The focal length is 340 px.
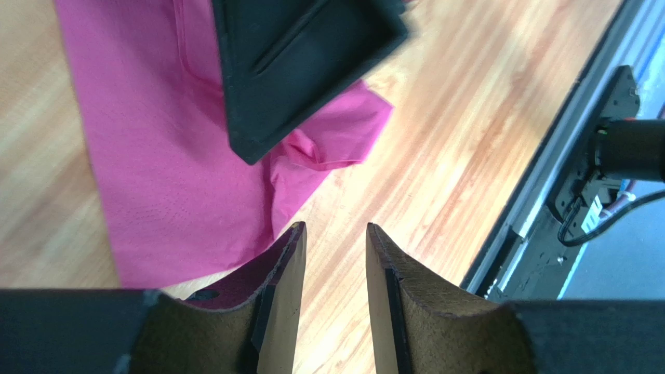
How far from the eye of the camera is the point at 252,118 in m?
0.122

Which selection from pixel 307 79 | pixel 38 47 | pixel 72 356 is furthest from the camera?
pixel 38 47

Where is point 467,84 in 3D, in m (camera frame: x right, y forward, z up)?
(0.102, 0.263, 0.083)

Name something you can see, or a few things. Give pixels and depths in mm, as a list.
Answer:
- napkin [157, 155]: 160 mm

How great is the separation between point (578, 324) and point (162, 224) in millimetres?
172

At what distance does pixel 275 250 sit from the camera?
110 millimetres

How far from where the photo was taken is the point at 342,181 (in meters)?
0.216

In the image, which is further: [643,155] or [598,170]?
[598,170]

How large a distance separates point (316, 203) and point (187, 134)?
0.082 m

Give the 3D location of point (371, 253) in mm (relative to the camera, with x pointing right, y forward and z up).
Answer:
(13, 126, -24)

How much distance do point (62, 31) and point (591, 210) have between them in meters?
0.480

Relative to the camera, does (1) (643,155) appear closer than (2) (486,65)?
No

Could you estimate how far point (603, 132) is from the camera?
0.352 metres

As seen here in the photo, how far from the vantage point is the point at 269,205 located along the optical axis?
192mm

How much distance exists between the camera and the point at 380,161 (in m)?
0.230

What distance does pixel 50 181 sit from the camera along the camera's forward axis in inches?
5.53

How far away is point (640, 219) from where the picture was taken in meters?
0.480

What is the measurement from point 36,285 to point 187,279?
2.38 inches
